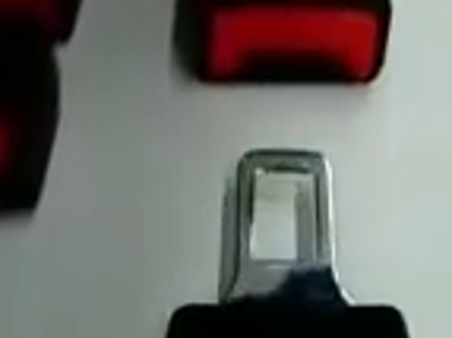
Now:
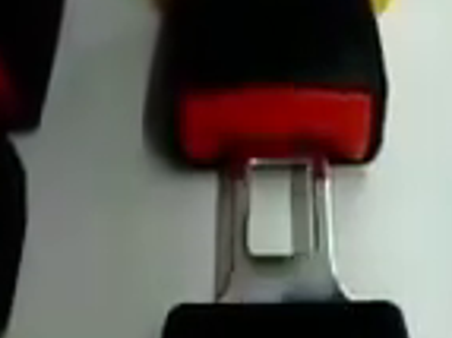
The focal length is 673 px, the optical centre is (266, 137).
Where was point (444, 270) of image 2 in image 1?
[440, 168]
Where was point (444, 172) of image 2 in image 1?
[440, 87]
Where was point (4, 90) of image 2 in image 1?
out of view
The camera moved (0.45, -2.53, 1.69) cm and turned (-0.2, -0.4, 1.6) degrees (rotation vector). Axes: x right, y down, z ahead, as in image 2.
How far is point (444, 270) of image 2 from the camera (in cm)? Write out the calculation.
Match in image 1: (440, 168)
Lens distortion: too large to triangulate
Depth by eye ~ 15.3 cm
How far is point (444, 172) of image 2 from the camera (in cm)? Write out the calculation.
Match in image 1: (440, 87)
Lens distortion: too large to triangulate
Depth by eye ~ 16.9 cm
